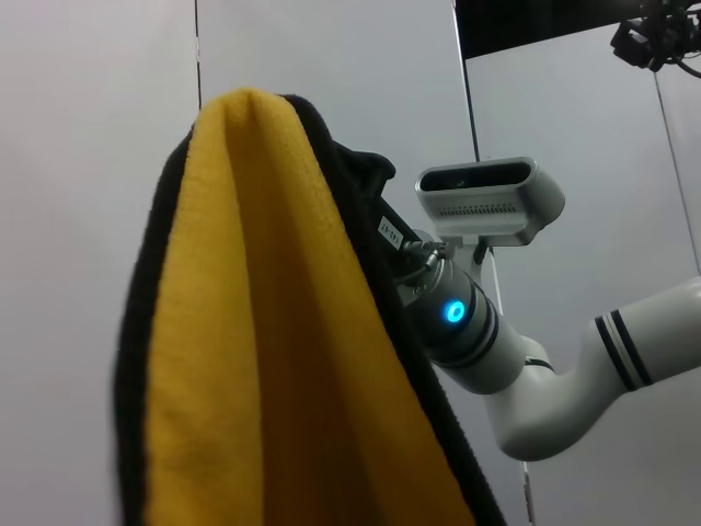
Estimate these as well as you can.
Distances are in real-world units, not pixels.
> Measure the straight-line distance from the point at [597, 69] to the point at [512, 114].
about 0.7 ft
> Measure the straight-line distance from the point at [506, 66] to the point at [100, 255].
about 3.9 ft
> Measure the straight-line distance from the point at [623, 494] to the point at [633, 77].
about 2.9 ft
> Need depth of the point at [633, 77] from the camera.
about 4.9 ft
